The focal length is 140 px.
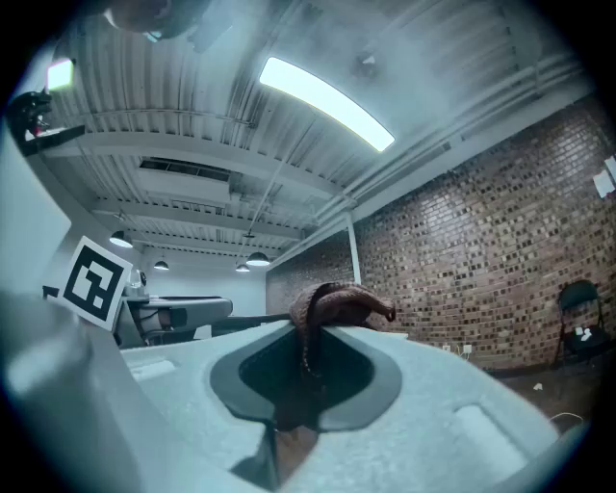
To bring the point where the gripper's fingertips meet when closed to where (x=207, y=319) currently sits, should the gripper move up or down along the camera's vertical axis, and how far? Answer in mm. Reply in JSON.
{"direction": "down", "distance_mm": 27}

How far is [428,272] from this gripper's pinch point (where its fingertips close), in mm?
1930

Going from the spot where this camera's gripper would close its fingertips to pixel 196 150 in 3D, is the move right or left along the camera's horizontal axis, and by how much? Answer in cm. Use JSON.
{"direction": "left", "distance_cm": 129.4}

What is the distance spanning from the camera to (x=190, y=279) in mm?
4354

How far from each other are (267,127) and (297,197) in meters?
1.42

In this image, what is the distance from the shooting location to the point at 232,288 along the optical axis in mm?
5124

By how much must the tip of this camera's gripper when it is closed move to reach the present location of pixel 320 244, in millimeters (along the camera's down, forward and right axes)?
(-163, 3222, 253)

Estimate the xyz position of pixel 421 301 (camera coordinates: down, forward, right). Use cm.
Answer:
(63.4, 144.5, 132.6)

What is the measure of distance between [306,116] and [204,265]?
5.57 meters

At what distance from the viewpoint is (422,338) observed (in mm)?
1328

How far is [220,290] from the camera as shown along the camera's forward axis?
4875mm

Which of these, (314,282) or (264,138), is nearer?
(264,138)

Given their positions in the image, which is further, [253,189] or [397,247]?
[253,189]

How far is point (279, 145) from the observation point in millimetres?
1624

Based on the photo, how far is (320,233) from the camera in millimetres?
3177

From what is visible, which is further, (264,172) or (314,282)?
(314,282)

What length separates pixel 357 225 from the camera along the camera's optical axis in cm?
247.1

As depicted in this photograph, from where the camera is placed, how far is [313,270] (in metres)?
3.48

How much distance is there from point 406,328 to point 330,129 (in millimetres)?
2627

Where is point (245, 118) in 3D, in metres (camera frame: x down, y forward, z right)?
(-1.427, 1.208, -0.706)

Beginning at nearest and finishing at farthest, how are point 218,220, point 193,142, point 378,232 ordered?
point 193,142 < point 378,232 < point 218,220

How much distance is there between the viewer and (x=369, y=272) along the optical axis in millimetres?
2163

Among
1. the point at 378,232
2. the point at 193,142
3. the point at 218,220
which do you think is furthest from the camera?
the point at 218,220

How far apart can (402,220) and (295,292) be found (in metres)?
3.28

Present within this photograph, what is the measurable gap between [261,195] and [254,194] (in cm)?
12.4

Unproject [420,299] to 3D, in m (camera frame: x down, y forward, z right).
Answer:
(0.613, 1.459, 1.319)

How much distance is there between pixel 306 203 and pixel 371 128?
78.97 inches
